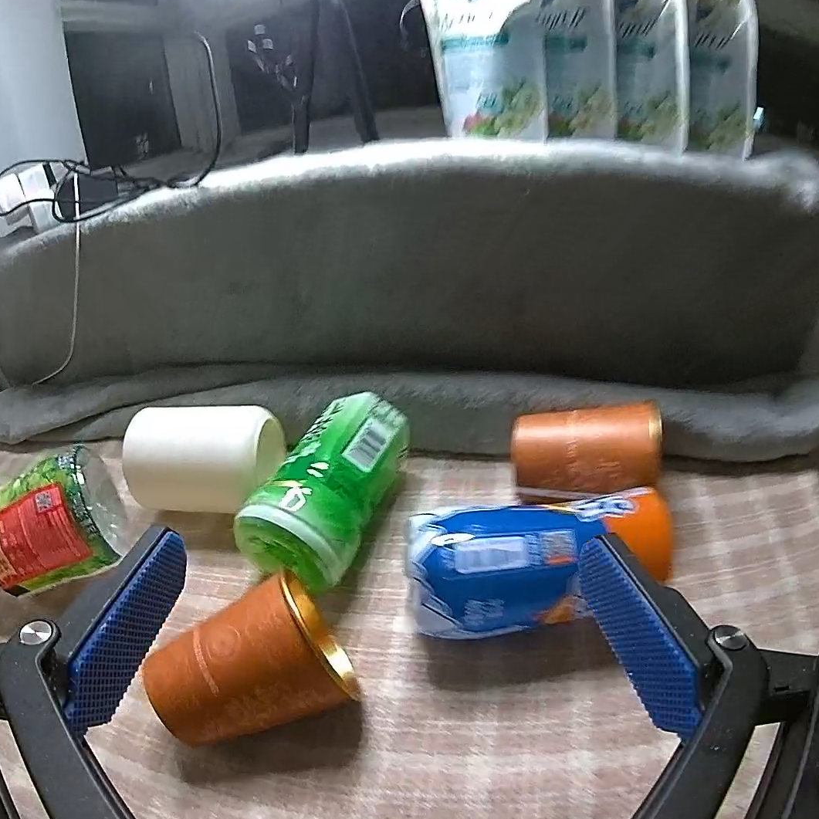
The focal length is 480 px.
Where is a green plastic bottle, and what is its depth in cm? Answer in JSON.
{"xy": [323, 486], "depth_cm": 24.5}
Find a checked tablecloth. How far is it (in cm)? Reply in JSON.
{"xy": [455, 799], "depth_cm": 14.9}
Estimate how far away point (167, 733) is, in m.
0.18
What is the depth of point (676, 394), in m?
0.28
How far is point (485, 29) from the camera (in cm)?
29.0
